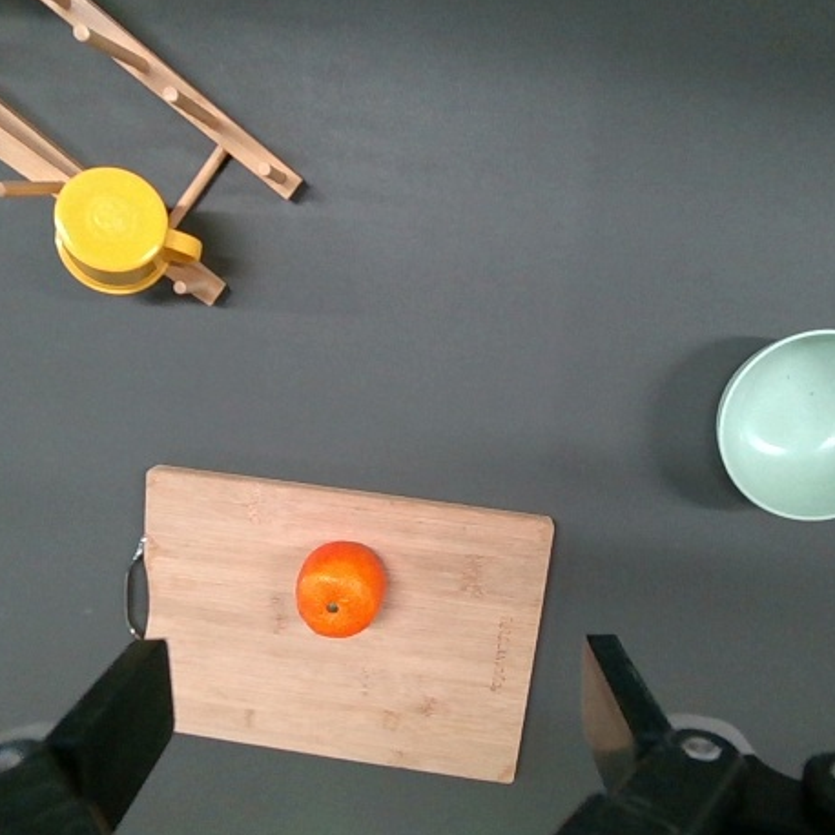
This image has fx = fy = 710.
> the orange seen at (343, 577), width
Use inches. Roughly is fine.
I'd put it at 3 in.
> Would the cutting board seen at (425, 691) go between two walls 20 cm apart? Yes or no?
no
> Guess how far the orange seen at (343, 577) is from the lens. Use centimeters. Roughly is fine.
Close to 52 cm.
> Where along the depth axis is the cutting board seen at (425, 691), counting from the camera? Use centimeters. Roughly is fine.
It's roughly 59 cm from the lens.
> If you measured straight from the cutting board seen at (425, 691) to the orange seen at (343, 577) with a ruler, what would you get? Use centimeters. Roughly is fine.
Around 14 cm, point to point.
